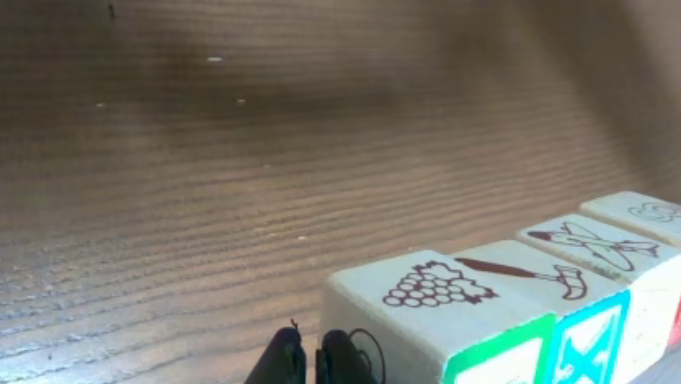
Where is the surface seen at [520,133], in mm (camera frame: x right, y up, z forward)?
(101, 33, 304)

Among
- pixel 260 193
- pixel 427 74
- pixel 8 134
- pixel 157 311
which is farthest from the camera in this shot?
pixel 427 74

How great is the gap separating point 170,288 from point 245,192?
0.044 m

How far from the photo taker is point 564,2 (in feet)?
1.092

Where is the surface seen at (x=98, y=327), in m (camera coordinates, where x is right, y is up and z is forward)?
(-0.077, -0.043, 0.166)

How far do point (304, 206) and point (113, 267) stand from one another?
7.6cm

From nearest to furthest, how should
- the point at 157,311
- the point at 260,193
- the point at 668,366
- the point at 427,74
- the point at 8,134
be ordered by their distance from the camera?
the point at 8,134, the point at 157,311, the point at 260,193, the point at 427,74, the point at 668,366

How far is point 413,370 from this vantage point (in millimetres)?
84

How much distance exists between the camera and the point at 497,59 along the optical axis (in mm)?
290

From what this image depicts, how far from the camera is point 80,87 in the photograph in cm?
16.1

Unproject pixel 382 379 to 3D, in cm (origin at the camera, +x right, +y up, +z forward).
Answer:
(0.7, -3.1, 8.9)

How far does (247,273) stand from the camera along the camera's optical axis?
0.198 m

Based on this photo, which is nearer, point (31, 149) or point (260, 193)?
point (31, 149)

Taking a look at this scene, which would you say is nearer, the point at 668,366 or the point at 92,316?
the point at 92,316

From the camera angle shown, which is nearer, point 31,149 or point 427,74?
point 31,149

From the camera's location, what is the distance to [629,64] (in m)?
0.385

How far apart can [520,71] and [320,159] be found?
0.149m

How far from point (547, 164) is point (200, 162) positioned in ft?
0.720

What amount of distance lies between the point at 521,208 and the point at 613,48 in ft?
0.503

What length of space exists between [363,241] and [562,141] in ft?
0.553

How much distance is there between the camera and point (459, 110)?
272 mm

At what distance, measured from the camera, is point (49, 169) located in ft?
0.512

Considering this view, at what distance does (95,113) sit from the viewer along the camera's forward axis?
16.4 cm
